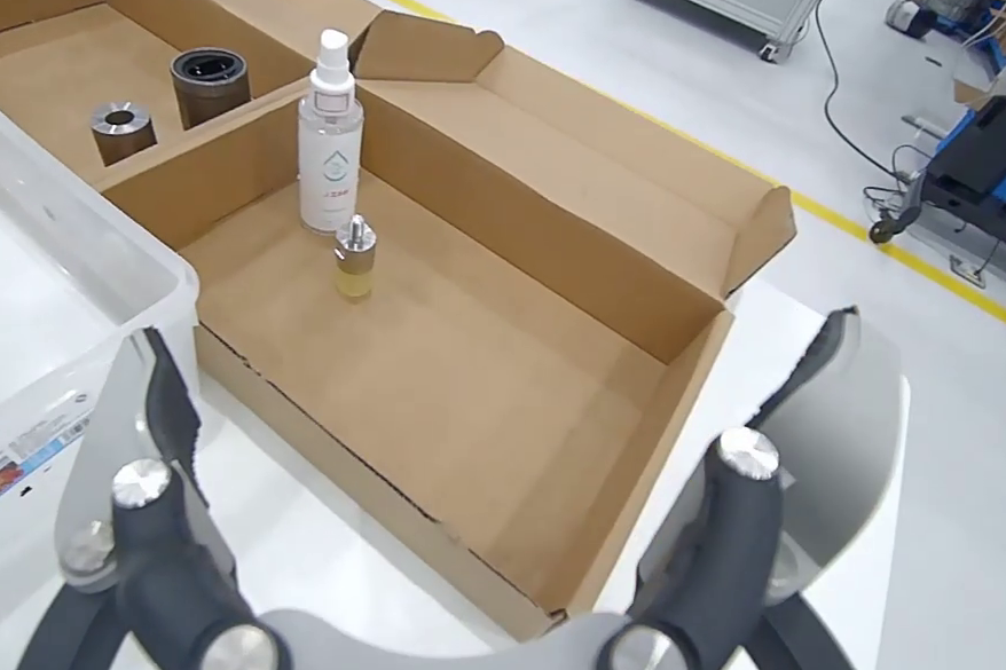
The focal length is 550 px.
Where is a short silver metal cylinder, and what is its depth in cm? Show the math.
Position in the image: (124, 127)
Endpoints: (94, 140), (149, 116)
Apparent size = √((149 - 94)² + (140 - 116)²) = 60 px
True size ≈ 3.8 cm
Depth = focal length · true size / apparent size = 550 · 3.8 / 60 = 34.8 cm
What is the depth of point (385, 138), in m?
0.431
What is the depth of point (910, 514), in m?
1.123
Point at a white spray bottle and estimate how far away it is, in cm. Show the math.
Position in the image: (332, 115)
Endpoints: (298, 132), (361, 132)
Apparent size = 361 - 298 = 63 px
True size ≈ 3.9 cm
Depth = focal length · true size / apparent size = 550 · 3.9 / 63 = 34.0 cm
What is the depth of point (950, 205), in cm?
174.9
